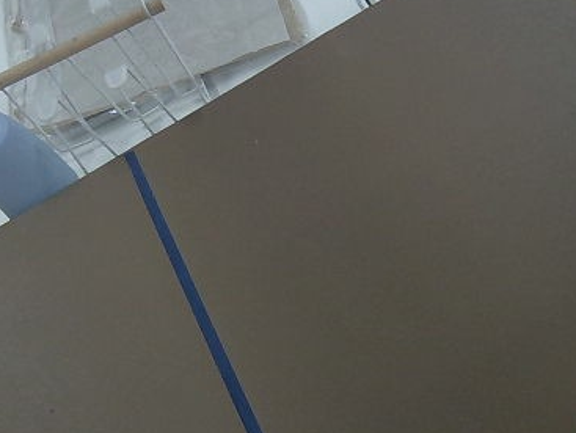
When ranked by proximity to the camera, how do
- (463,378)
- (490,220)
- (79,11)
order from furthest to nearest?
(79,11) > (490,220) > (463,378)

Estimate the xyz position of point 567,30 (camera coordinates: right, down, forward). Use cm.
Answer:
(22.5, -15.0, 59.5)

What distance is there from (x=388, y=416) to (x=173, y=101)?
0.454 metres

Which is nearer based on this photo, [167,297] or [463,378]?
[463,378]

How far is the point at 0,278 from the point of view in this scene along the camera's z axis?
0.637 meters

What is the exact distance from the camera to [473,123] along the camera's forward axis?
58.0 centimetres

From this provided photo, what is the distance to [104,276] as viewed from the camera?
608mm

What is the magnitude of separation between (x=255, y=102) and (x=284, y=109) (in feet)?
0.098

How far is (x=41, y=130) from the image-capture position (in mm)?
833

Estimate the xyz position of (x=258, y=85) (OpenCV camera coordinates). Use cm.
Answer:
(-2.7, -11.8, 65.7)

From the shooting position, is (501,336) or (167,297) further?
(167,297)

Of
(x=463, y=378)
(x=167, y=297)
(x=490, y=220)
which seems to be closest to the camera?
(x=463, y=378)

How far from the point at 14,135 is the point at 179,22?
290 mm

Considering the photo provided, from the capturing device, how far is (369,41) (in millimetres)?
645

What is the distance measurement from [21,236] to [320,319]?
0.293 metres

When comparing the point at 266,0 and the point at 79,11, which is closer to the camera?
the point at 266,0

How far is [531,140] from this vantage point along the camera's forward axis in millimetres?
559

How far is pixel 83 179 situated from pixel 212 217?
0.453ft

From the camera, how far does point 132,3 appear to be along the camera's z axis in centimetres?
89.5

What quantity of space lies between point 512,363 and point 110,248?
335 mm

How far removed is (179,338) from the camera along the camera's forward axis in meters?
0.564

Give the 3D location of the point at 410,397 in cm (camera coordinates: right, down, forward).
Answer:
(8.3, 12.3, 49.6)

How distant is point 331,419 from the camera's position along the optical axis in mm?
504
